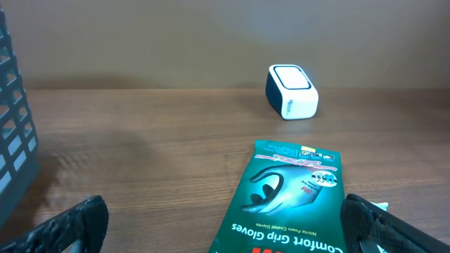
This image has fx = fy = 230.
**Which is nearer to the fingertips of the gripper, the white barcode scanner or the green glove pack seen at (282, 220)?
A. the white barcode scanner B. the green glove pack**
B

